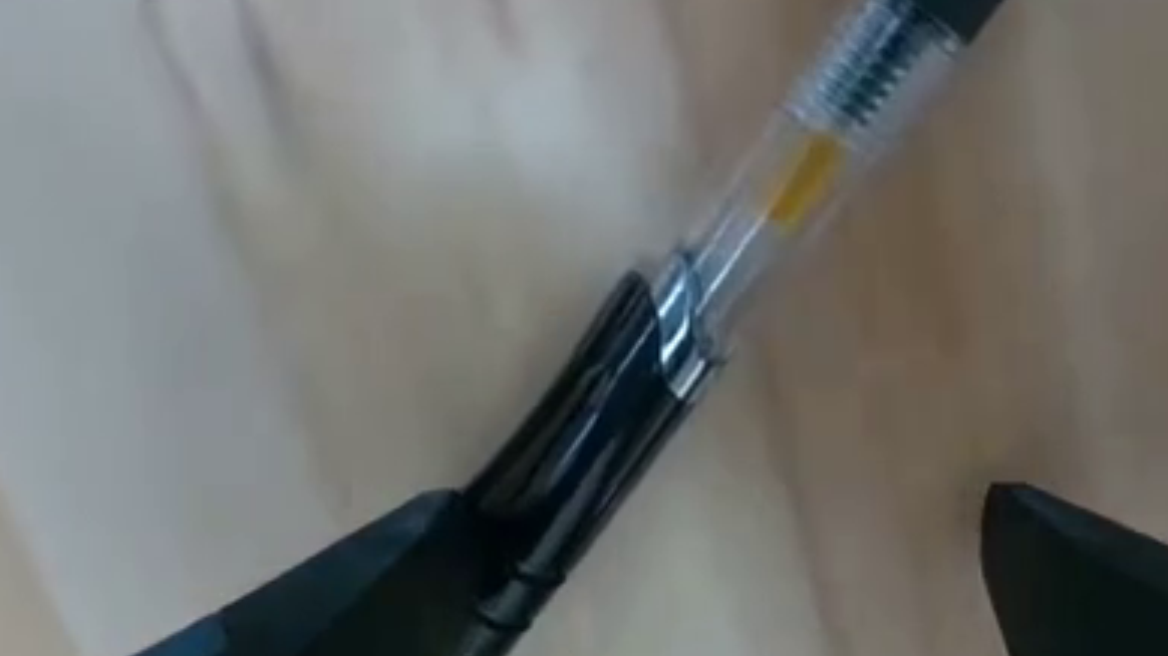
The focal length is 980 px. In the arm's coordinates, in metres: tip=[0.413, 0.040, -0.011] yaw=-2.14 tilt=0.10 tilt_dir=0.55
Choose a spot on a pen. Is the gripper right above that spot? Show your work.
Pen: at (705, 305)
Going straight down, the gripper lands at: (716, 532)
Offset right in the picture ≈ -0.002 m
Offset up in the picture ≈ 0.029 m
Picture right, in the arm's axes = (cos(yaw), sin(yaw)) = (cos(-2.14), sin(-2.14)) = (-0.539, -0.842)
Picture up, in the arm's axes = (-sin(yaw), cos(yaw)) = (0.842, -0.539)
Move = offset right × picture right + offset up × picture up = -0.002 × (-0.539, -0.842) + 0.029 × (0.842, -0.539) = (0.025, -0.014) m
Goal = tip + move = (0.413, 0.040) + (0.025, -0.014) = (0.438, 0.026) m
Distance to move = √(0.025² + (-0.014)²) = 0.029 m
Lined up (within 0.02 m)? 0.029 ≥ 0.02, so no
